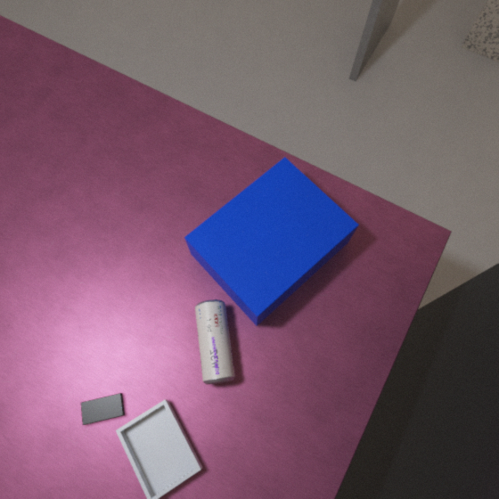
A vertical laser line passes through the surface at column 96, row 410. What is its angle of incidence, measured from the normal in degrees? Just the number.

0

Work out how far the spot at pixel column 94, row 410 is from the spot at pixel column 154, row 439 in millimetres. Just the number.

110

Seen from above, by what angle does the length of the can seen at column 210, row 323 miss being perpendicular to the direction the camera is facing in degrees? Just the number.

81

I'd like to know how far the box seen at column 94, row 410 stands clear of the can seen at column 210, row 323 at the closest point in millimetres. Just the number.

140

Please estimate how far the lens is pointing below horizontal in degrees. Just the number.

69

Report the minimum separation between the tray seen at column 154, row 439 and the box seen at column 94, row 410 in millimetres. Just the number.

16

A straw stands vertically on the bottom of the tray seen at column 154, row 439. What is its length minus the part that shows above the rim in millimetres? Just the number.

18

